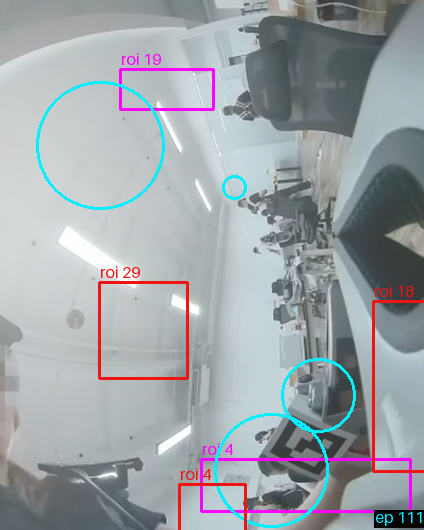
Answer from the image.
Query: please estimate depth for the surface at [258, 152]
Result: 4.24 metres.
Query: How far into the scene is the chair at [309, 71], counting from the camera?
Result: 0.37 metres.
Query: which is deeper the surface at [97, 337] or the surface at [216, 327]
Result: The surface at [216, 327].
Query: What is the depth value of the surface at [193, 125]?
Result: 3.94 metres.
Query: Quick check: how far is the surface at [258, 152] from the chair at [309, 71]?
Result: 4.60 metres.
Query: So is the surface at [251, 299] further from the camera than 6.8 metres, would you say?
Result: No.
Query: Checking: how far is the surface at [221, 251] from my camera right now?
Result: 5.59 metres.
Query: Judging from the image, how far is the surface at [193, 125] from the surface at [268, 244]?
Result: 3.68 metres.
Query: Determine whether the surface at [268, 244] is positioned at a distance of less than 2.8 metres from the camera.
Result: No.
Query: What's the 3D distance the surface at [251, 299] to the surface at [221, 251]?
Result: 1.70 metres.
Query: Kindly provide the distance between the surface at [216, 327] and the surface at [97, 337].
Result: 3.01 metres.
